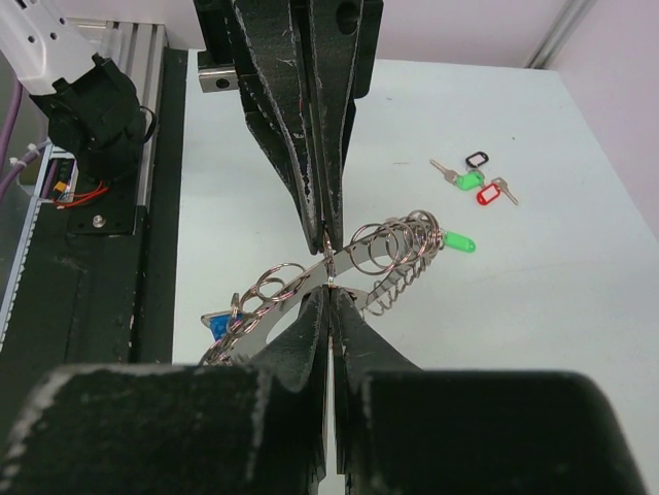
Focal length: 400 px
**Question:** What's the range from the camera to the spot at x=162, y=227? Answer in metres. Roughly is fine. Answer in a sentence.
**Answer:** From where the picture was taken, the spot at x=162, y=227 is about 0.49 metres away.

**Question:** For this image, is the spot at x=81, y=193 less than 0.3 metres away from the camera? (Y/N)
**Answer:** N.

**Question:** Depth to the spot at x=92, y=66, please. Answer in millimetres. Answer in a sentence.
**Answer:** From the viewpoint of this photo, the spot at x=92, y=66 is 389 millimetres away.

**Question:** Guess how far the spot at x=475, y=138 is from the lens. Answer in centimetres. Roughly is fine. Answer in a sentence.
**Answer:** Looking through the camera, the spot at x=475, y=138 is about 66 centimetres away.

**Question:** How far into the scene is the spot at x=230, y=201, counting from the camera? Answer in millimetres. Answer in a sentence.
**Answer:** The camera sees the spot at x=230, y=201 at a depth of 526 millimetres.

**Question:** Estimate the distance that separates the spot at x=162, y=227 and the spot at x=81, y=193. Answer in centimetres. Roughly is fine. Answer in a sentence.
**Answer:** The straight-line distance between the spot at x=162, y=227 and the spot at x=81, y=193 is 10 centimetres.

